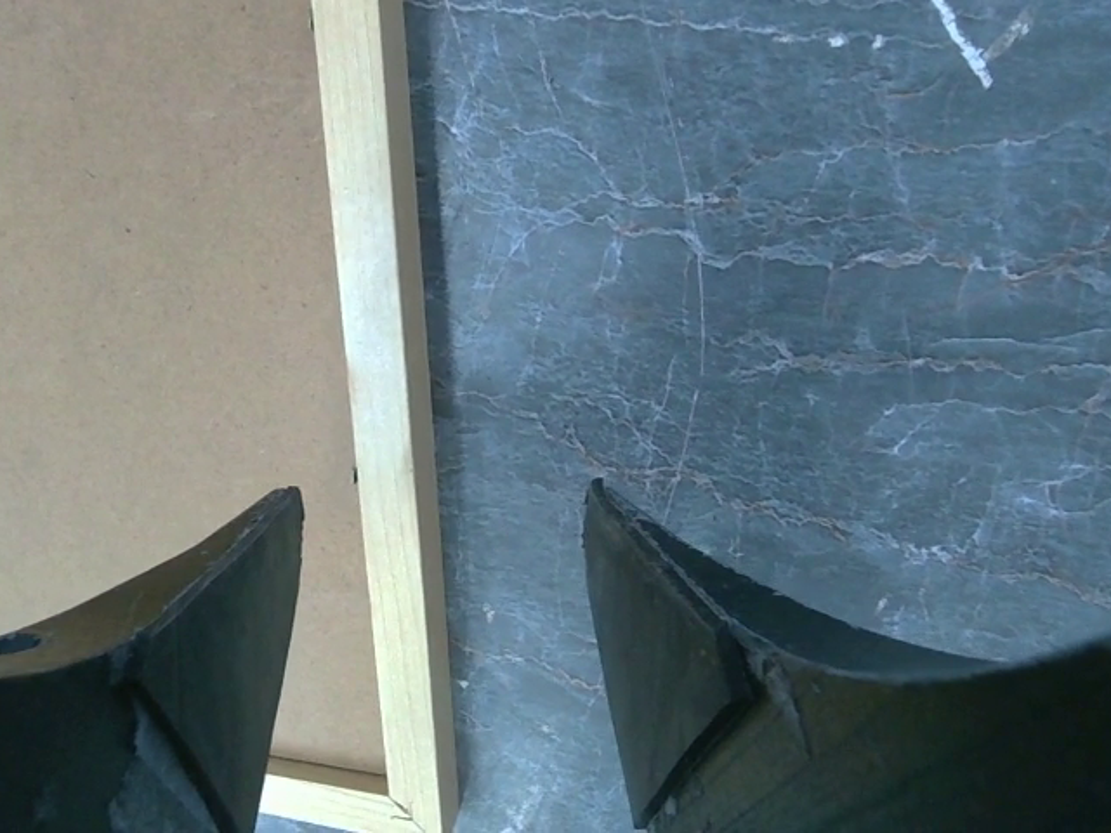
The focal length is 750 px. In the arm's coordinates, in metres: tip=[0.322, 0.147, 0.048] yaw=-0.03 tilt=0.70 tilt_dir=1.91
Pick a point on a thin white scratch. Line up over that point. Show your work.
Thin white scratch: at (971, 52)
Spot straight below the gripper: (491, 448)
Error right in the image: about 0.091 m
Error up in the image: about 0.085 m
Image right, in the arm's axes = (cos(yaw), sin(yaw)) = (cos(-0.03), sin(-0.03)) = (1.000, -0.030)
Image up, in the arm's axes = (-sin(yaw), cos(yaw)) = (0.030, 1.000)
Move = error right * image right + error up * image up = 0.091 * (1.000, -0.030) + 0.085 * (0.030, 1.000) = (0.094, 0.082) m
Target = tip + move = (0.322, 0.147) + (0.094, 0.082) = (0.416, 0.229) m
Distance to move = sqrt(0.094^2 + 0.082^2) = 0.125 m
Lined up before the move (within 0.02 m)? 0.125 >= 0.02, so no
